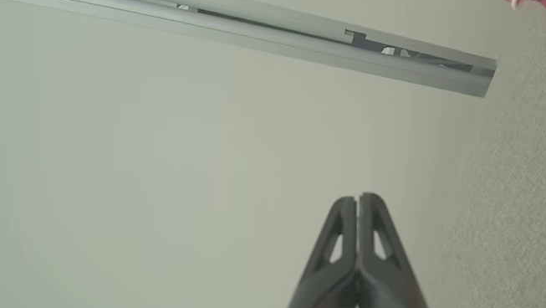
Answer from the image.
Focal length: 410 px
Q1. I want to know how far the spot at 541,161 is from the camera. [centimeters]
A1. 24.2 centimeters.

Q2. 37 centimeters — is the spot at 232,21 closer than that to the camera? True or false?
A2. False.

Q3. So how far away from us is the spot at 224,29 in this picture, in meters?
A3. I'd estimate 0.712 meters.

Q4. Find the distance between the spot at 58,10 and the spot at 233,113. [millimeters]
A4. Estimated: 315 millimeters.

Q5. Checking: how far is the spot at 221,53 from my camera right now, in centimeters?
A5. That's 73.1 centimeters.

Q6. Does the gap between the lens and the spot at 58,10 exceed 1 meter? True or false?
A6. False.

